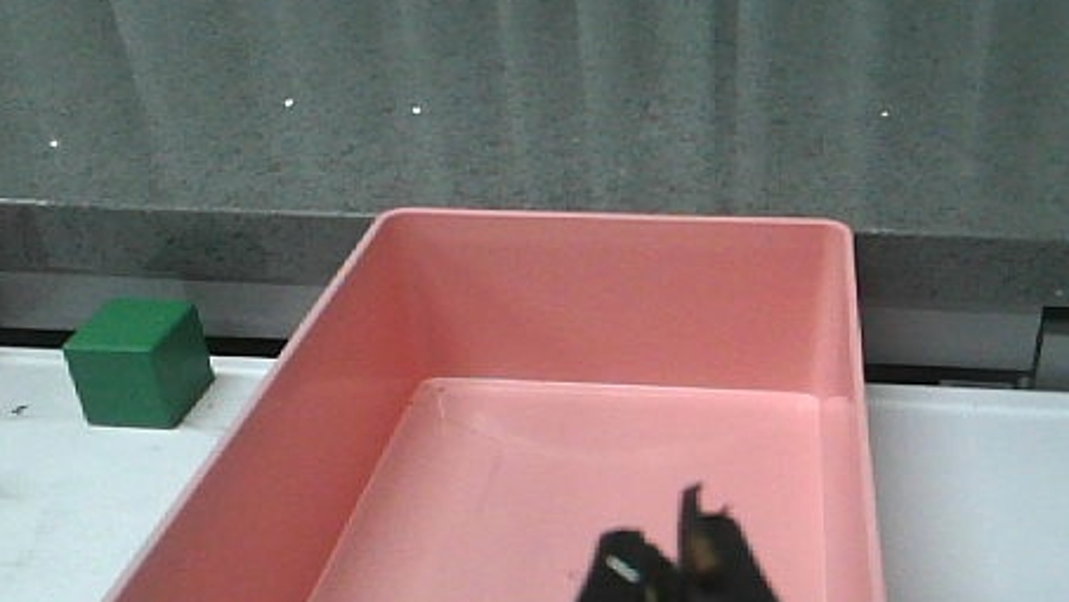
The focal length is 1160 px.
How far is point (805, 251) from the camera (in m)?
0.576
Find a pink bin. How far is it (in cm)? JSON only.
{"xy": [508, 388], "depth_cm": 62.8}
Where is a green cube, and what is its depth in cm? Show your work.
Position in the image: (135, 357)
Edges: (139, 301), (139, 426)
Size in pixels = 426 − 301 = 125 px
Physical size ≈ 6.6 cm
Depth = focal length × physical size ÷ size in pixels = 1160 × 6.6 ÷ 125 = 61.2 cm
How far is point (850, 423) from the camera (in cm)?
45.2
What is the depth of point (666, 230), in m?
0.578
